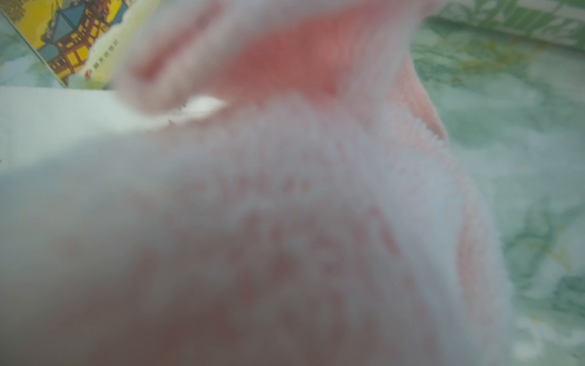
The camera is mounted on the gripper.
<question>How far back from the lens is the surface at <501, 125> (mm)? A rough figure will do.</question>
<answer>98</answer>
<question>Let me know the depth of the surface at <506, 227>. Use mm. A rough figure will do.</question>
<answer>96</answer>
<question>Estimate the distance between the camera and the surface at <513, 68>. Use mm. A rough figure will do.</question>
<answer>98</answer>
<question>Kindly provide the distance between the surface at <513, 68> and the surface at <468, 124>. Use mm. A rough figure will do.</question>
<answer>32</answer>
<question>Between the surface at <527, 316> and the surface at <460, 53>, how far is it (mm)? A rough figure will do.</question>
<answer>120</answer>
<question>does the surface at <468, 124> sit further than 60 millimeters away from the lens
Answer yes or no.</question>
<answer>yes</answer>
